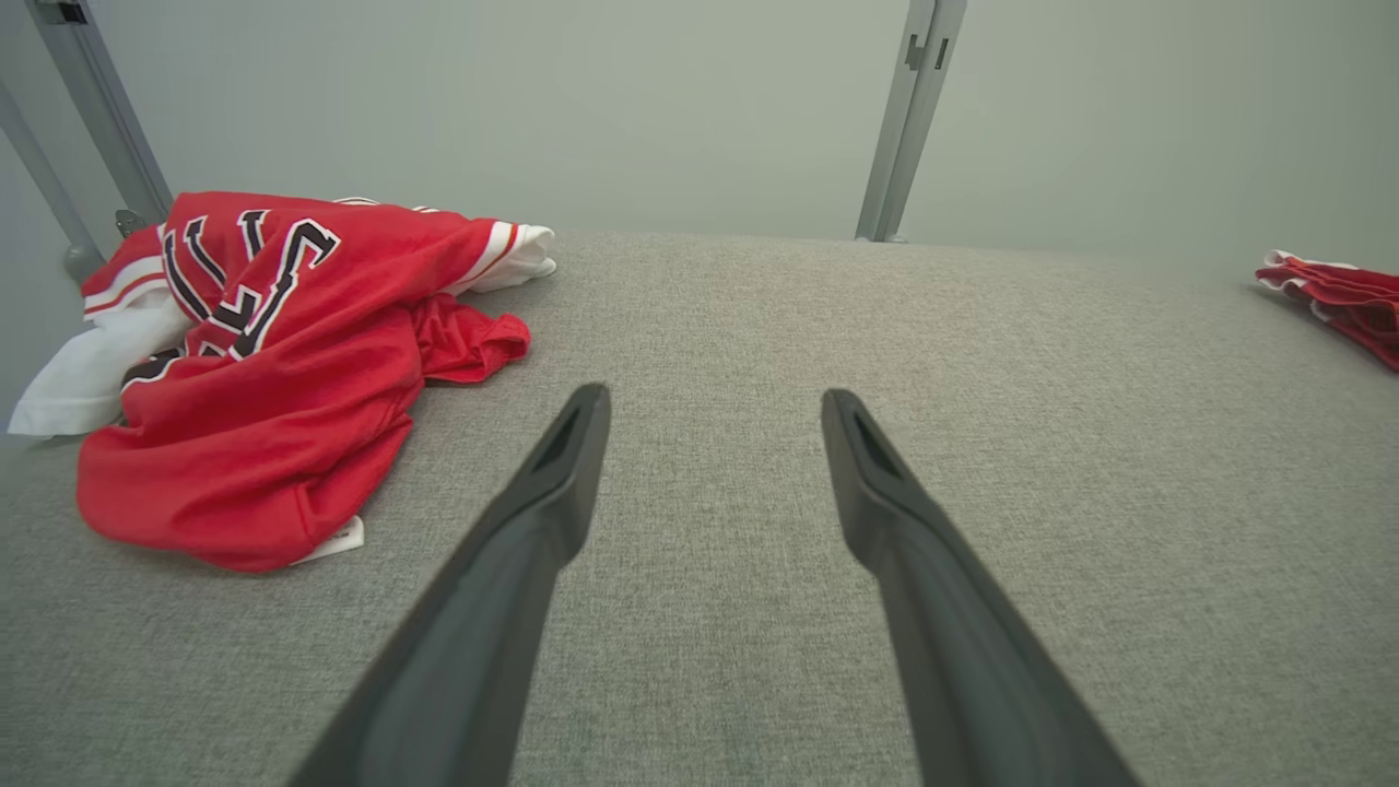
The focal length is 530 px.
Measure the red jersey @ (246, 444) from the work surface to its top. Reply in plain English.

It stands 0.069m high.

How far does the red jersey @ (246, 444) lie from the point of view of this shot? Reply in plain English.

The red jersey @ (246, 444) sits about 0.187m away.

